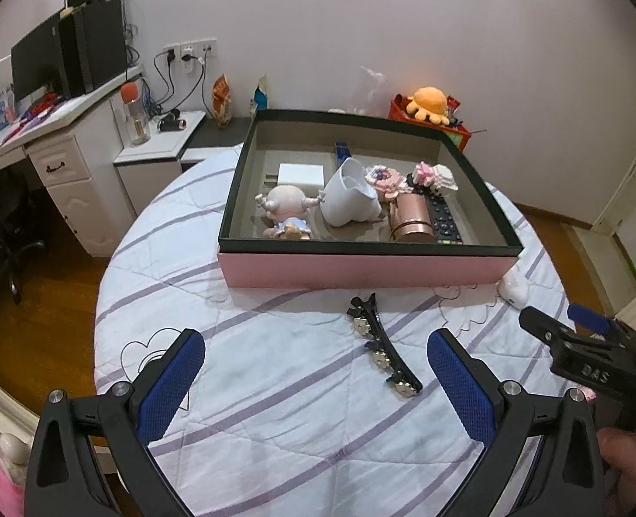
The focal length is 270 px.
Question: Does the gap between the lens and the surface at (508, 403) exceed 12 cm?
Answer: no

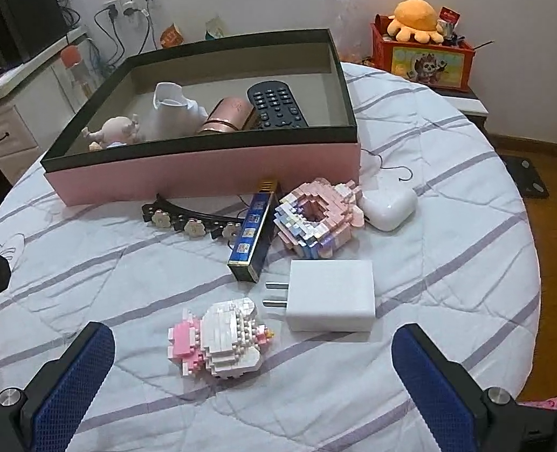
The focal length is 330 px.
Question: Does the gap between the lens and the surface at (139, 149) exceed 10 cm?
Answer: yes

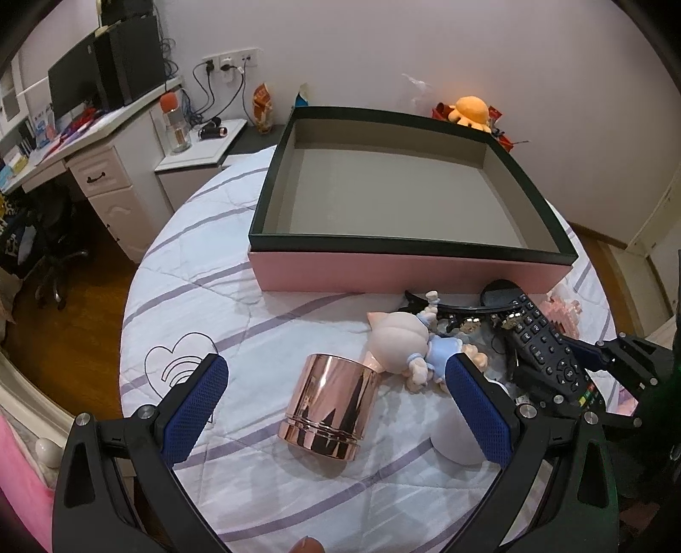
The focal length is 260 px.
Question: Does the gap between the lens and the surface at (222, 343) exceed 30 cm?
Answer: no

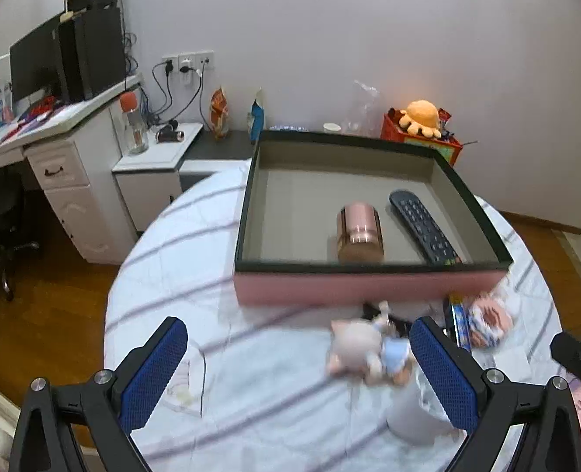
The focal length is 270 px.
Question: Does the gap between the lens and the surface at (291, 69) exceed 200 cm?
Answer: no

